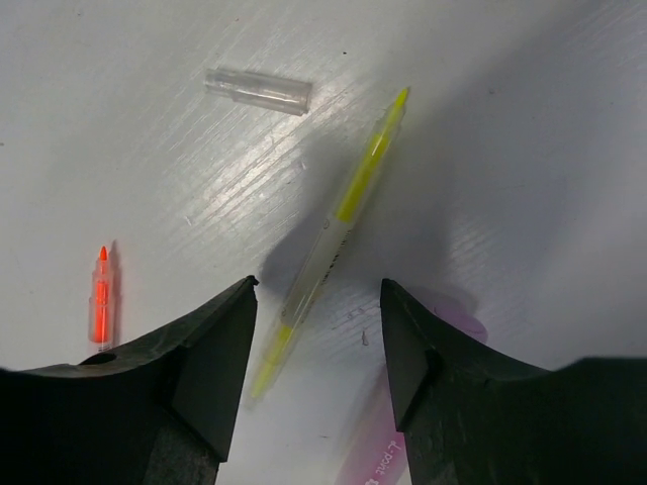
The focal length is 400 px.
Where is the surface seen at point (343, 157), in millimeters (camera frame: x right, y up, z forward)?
(4, 27, 132)

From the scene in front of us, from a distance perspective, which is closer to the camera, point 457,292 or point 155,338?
point 155,338

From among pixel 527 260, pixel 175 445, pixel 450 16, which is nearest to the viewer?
pixel 175 445

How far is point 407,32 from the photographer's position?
116mm

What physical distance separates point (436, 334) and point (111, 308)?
0.143 m

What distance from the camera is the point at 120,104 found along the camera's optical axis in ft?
0.455

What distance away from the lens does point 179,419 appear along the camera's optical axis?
0.078 meters

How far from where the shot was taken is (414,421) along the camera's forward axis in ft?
0.290

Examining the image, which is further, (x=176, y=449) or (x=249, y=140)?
(x=249, y=140)

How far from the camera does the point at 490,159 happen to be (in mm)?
125

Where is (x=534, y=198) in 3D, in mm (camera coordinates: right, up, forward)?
(65, 13, 127)

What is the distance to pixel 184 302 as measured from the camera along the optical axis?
0.541ft

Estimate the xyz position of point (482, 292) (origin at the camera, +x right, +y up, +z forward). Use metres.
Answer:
(0.054, -0.019, 0.142)

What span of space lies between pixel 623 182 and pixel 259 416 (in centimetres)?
16.9

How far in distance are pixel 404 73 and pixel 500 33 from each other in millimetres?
29

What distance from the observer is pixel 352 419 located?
0.172 m

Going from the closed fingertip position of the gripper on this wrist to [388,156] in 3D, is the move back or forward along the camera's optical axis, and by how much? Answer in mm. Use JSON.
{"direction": "back", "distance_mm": 19}

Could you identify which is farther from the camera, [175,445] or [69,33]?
[69,33]

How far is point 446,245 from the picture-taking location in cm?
13.7

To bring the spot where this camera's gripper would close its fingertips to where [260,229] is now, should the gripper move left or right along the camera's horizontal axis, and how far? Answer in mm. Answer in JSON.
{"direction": "left", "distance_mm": 21}

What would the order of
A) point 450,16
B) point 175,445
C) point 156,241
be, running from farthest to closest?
point 156,241
point 450,16
point 175,445

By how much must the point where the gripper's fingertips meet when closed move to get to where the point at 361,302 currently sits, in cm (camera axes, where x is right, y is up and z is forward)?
(1.7, -0.5, 0.2)

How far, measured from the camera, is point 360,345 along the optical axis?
0.158m

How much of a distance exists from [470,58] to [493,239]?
0.058 metres

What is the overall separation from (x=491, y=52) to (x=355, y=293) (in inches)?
3.59

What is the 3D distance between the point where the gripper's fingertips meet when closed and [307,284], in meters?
0.005

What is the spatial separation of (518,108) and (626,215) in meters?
0.049
